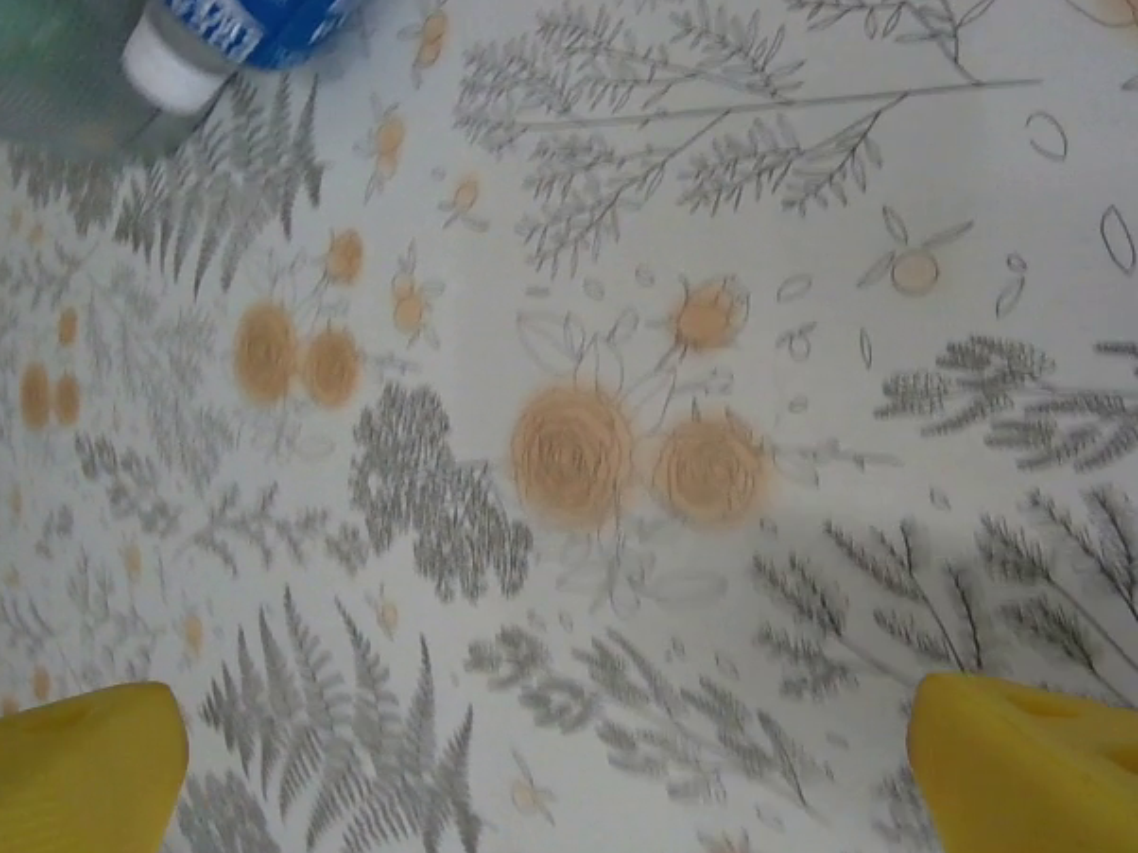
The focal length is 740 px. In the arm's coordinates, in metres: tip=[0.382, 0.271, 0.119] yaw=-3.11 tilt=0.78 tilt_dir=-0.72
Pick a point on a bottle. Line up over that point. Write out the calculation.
Bottle: pixel (203, 29)
Going straight down, the gripper lands at: (789, 602)
Offset right in the picture ≈ -0.157 m
Offset up in the picture ≈ 0.173 m
Picture right, in the arm's axes = (cos(yaw), sin(yaw)) = (cos(-3.11), sin(-3.11)) = (-1.000, -0.032)
Picture up, in the arm's axes = (-sin(yaw), cos(yaw)) = (0.032, -1.000)
Move = offset right × picture right + offset up × picture up = -0.157 × (-1.000, -0.032) + 0.173 × (0.032, -1.000) = (0.163, -0.168) m
Goal = tip + move = (0.382, 0.271) + (0.163, -0.168) = (0.545, 0.103) m
Distance to move = √(0.163² + (-0.168)²) = 0.234 m
Lined up to begin with (within 0.02 m)? 0.234 ≥ 0.02, so no
